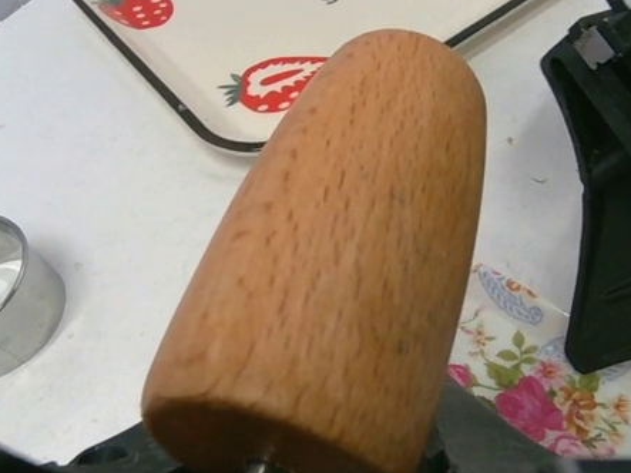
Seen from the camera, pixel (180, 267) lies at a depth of 302mm.
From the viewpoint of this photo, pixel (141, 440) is 81mm away.
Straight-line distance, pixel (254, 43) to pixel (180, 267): 159mm.
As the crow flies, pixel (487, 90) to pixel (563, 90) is 162mm.
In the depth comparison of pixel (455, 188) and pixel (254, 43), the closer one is pixel (455, 188).
